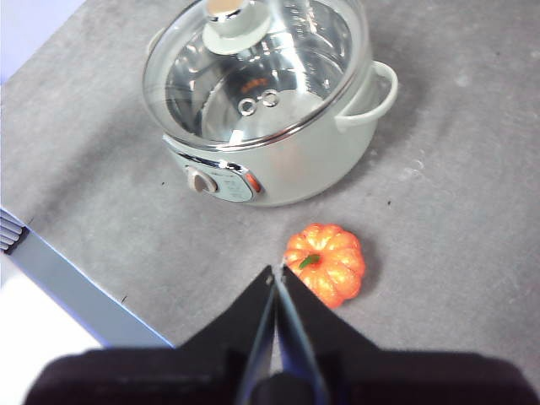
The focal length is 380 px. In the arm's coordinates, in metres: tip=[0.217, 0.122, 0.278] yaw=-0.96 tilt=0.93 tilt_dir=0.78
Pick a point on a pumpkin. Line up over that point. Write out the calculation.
Pumpkin: pixel (326, 262)
Going straight down, the gripper lands at: (339, 373)
Offset right in the image: about 0.000 m
Offset up in the image: about 0.088 m
Image right, in the arm's axes = (cos(yaw), sin(yaw)) = (cos(-0.96), sin(-0.96)) = (0.574, -0.819)
Image up, in the arm's axes = (-sin(yaw), cos(yaw)) = (0.819, 0.574)
Move = offset right * image right + offset up * image up = 0.000 * (0.574, -0.819) + 0.088 * (0.819, 0.574) = (0.072, 0.051) m
Target = tip + move = (0.217, 0.122) + (0.072, 0.051) = (0.289, 0.173) m
Distance to move = sqrt(0.072^2 + 0.051^2) = 0.088 m
Lined up already (within 0.02 m)? 0.088 >= 0.02, so no
